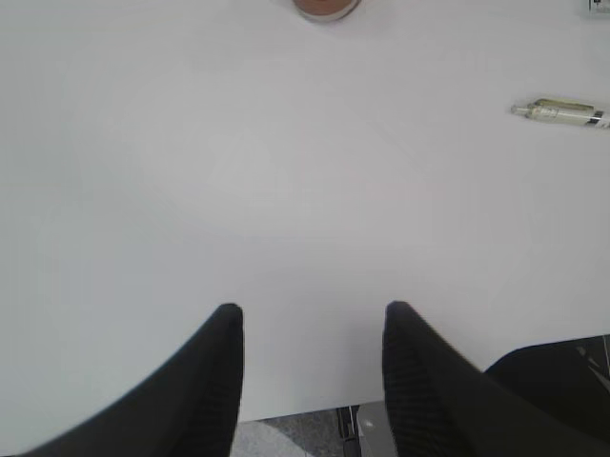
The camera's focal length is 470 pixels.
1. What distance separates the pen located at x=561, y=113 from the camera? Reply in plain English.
The camera's distance to the pen located at x=561, y=113 comes out to 34 cm.
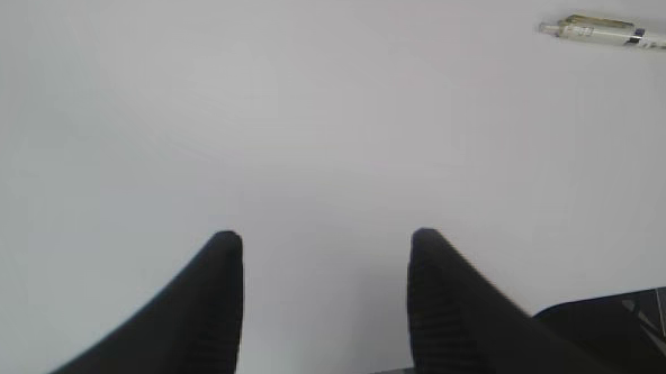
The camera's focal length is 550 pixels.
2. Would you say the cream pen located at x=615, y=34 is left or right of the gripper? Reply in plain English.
From the hand's current position, the cream pen located at x=615, y=34 is to the right.
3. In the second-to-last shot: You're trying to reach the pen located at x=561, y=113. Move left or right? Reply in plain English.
Relative to the end effector, the pen located at x=561, y=113 falls on the right.
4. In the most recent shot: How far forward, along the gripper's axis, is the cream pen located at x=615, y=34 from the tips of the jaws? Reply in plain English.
The remaining forward travel before the fingers are even with the cream pen located at x=615, y=34 is 25 cm.
